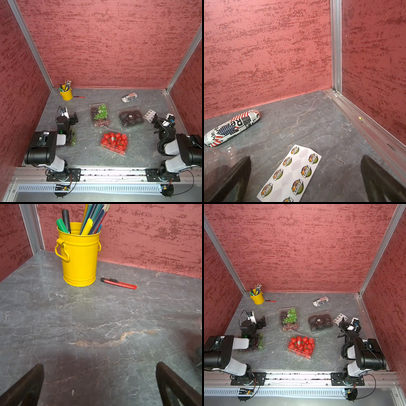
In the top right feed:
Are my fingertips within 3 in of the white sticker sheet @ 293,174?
No
